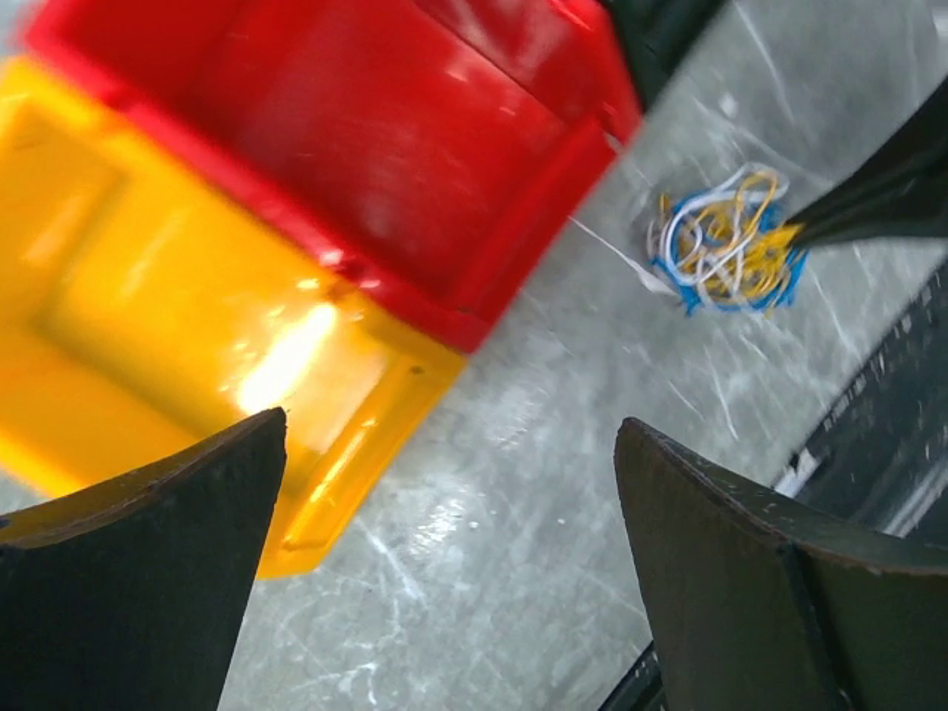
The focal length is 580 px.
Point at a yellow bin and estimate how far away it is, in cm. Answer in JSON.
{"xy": [163, 319], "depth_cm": 26.5}
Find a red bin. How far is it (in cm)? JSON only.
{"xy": [419, 139], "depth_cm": 25.9}
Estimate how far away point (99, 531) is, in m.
0.08
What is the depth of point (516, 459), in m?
0.29
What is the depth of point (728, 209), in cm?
24.3
